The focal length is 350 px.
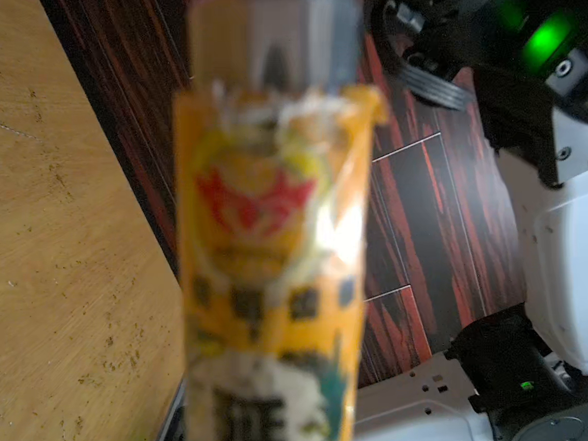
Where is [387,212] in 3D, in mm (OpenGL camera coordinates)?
(154, 11, -611)

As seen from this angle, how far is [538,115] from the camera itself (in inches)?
7.62

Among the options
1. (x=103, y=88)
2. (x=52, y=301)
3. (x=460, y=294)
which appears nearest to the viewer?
(x=52, y=301)

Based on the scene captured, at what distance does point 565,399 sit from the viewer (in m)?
0.28

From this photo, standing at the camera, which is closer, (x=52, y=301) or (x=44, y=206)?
(x=52, y=301)

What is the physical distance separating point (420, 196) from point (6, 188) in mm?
567

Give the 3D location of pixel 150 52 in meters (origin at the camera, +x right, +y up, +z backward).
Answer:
(-0.228, 0.248, -0.530)

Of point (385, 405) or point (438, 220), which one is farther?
point (438, 220)

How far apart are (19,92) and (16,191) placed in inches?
4.89

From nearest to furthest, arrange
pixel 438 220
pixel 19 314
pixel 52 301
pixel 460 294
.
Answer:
pixel 19 314, pixel 52 301, pixel 438 220, pixel 460 294

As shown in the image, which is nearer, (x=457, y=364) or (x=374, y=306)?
(x=457, y=364)

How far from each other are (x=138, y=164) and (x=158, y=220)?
0.10 meters

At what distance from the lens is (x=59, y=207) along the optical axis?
1.216ft

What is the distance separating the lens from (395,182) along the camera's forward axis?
23.48 inches

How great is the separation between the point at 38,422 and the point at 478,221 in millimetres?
646

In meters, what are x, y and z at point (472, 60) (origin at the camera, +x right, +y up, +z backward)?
(0.090, 0.076, -0.190)

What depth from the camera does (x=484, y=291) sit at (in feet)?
2.16

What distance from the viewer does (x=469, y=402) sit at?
0.31m

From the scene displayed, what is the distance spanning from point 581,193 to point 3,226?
0.44 m

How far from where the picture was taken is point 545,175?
0.21 metres

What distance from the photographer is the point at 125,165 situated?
560 millimetres

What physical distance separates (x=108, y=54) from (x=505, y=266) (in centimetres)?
74.2

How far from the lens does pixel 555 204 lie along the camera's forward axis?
0.22 metres
